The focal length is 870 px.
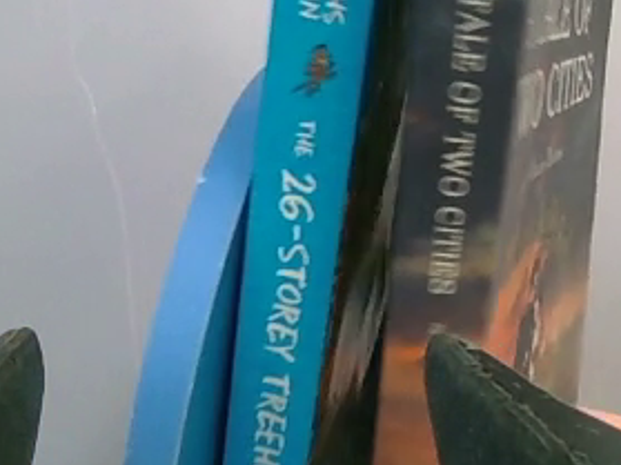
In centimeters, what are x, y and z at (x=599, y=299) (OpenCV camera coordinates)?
(16.8, 3.9, 51.6)

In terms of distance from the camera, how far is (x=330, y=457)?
22.4cm

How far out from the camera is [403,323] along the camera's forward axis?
0.18 m

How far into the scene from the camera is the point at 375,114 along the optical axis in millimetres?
194

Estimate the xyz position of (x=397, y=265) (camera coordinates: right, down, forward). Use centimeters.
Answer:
(1.8, 0.7, 18.0)

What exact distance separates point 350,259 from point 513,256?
3.6cm

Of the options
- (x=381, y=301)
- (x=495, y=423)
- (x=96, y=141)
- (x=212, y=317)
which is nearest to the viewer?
(x=495, y=423)

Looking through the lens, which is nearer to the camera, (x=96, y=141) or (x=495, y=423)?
(x=495, y=423)

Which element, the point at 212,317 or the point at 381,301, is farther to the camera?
the point at 381,301

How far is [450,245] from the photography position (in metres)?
0.18

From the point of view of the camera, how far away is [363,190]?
19.9cm

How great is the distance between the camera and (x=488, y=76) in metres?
0.17

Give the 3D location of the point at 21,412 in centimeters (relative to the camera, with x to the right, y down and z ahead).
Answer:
(-4.5, 2.8, 13.3)

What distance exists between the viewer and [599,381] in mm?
531

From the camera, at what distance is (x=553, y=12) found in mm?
185

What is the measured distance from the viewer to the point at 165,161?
1.695ft

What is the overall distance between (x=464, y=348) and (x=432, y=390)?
0.048 feet

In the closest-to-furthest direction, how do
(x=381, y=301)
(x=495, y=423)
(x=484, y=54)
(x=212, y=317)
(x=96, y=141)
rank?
(x=495, y=423) < (x=484, y=54) < (x=212, y=317) < (x=381, y=301) < (x=96, y=141)

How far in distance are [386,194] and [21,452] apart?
11.2 cm

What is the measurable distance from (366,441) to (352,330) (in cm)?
5.3

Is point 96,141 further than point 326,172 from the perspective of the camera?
Yes

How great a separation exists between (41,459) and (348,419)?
42.6 centimetres

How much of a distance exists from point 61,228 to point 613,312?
33.7 centimetres
